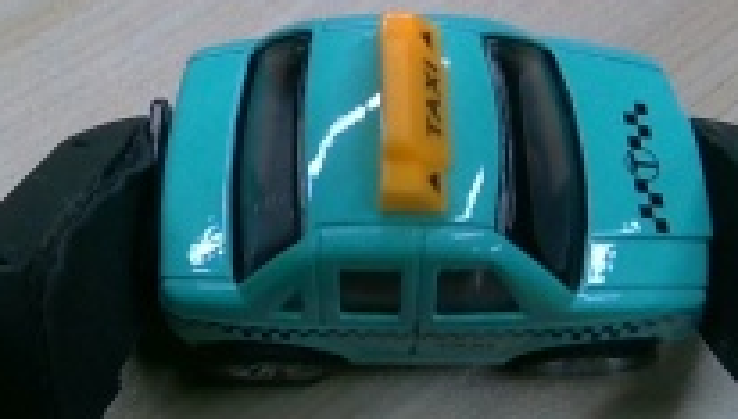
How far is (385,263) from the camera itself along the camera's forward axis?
0.07m

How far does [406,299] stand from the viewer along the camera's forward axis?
0.07 metres

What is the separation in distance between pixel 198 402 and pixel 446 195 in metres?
0.05

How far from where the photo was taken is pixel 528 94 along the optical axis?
0.08 meters

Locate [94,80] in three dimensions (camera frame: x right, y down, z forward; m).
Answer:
(-0.043, -0.020, 0.119)

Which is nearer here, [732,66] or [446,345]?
[446,345]

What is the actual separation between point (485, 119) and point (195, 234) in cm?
3.0

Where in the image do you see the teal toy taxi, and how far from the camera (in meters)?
(428,195), 0.069 meters

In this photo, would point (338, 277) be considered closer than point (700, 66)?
Yes

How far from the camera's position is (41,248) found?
0.218 ft

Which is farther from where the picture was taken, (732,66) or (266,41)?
(732,66)

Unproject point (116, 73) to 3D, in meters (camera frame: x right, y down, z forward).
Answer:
(-0.040, -0.021, 0.119)

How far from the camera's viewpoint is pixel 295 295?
7.4 centimetres

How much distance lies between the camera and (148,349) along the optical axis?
0.10 m

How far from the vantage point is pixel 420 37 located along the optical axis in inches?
2.95

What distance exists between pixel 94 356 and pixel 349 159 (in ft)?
0.10

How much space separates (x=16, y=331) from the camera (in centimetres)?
6.5
